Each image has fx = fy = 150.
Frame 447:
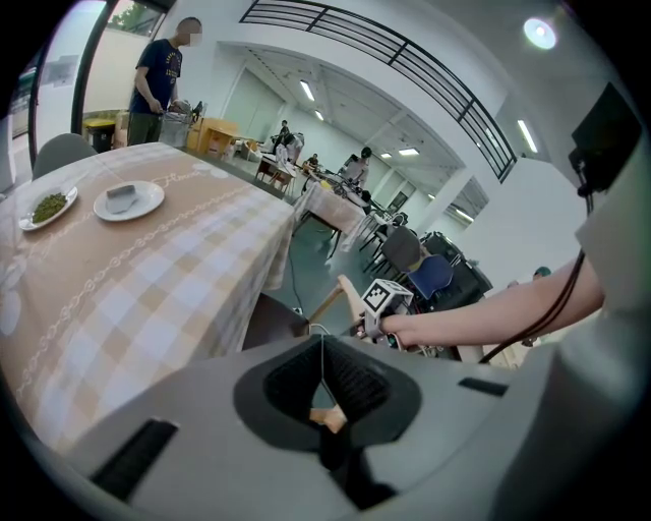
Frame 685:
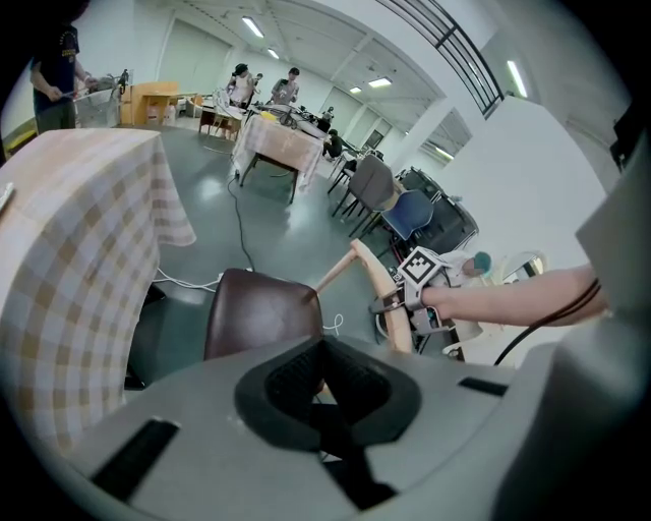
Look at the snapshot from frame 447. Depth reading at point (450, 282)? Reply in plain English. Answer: Depth: 5.5 ft.
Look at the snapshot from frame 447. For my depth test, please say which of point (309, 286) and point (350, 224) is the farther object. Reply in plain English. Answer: Point (350, 224) is the farther one.
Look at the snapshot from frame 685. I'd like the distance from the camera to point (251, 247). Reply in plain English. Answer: Close to 3.3 ft.
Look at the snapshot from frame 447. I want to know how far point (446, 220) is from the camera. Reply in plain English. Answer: I'd say 14.4 ft.
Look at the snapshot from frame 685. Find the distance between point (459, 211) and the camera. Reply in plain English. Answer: Roughly 4.2 ft from the viewpoint.
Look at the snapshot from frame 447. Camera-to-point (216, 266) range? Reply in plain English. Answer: Roughly 0.7 ft.
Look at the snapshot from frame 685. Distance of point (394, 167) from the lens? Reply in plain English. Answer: Roughly 7.5 ft from the viewpoint.
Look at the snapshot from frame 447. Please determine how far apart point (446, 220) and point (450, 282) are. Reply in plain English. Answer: That's roughly 13.5 ft.
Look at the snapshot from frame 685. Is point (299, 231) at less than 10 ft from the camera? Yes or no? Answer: yes
